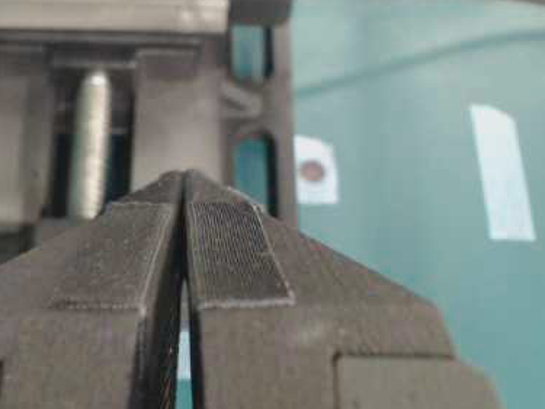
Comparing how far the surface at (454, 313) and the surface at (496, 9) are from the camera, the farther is the surface at (496, 9).
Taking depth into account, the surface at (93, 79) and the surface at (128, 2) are 0.03 m apart.
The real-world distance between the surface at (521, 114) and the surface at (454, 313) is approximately 0.09 m.
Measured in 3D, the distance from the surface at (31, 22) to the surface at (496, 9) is 0.21 m.
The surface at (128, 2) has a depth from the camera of 0.33 m.
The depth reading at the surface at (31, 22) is 0.32 m.
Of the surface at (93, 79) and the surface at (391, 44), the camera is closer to the surface at (93, 79).
